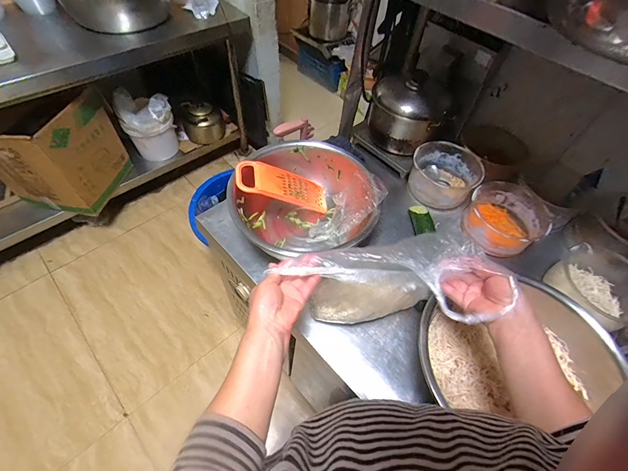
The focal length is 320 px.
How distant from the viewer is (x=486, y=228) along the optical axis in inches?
28.87

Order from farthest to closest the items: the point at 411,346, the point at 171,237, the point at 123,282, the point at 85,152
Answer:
the point at 171,237 → the point at 123,282 → the point at 85,152 → the point at 411,346

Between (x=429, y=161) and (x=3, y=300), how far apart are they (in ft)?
6.156

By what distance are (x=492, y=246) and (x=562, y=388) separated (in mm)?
399

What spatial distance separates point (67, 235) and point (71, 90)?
2.348ft

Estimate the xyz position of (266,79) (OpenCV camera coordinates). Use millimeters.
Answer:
(-251, -822, 1672)

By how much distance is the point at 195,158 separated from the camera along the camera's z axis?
6.115 ft

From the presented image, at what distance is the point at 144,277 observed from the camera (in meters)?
1.527

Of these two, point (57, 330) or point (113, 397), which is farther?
point (57, 330)

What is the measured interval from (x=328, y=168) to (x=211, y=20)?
3.504ft

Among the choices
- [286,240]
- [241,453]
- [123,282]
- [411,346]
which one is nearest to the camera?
[241,453]

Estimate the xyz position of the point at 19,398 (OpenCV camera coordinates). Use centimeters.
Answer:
(-112.4, 62.0, 121.4)

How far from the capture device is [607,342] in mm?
548

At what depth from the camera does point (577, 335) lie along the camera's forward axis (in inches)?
23.22

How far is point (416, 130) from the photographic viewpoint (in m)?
0.840

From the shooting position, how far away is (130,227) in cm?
169.6

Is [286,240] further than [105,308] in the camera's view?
No

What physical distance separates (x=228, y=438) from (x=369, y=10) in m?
0.791

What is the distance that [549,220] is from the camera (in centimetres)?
78.0

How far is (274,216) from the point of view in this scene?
2.616 ft

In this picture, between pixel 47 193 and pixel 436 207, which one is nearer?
pixel 436 207

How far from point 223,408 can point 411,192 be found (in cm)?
70.2

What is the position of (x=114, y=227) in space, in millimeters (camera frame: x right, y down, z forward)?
(-1060, -40, 1689)
